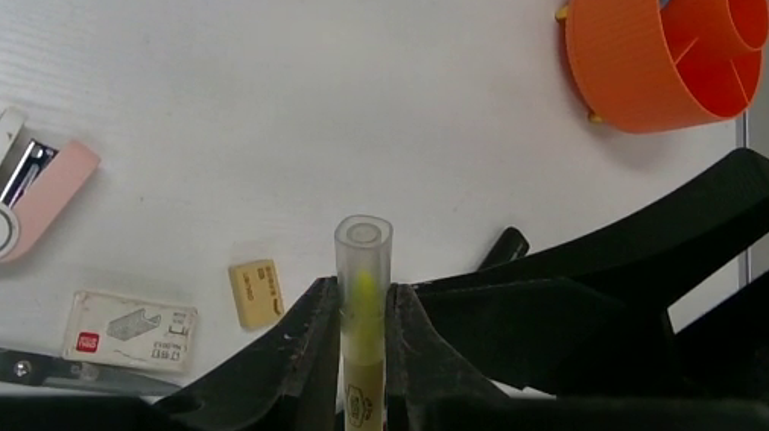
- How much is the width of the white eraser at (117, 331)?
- Around 31 millimetres.
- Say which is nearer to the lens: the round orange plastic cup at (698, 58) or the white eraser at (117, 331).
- The white eraser.
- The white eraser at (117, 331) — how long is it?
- Around 53 millimetres.
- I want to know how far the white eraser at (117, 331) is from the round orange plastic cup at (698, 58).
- Around 423 millimetres.
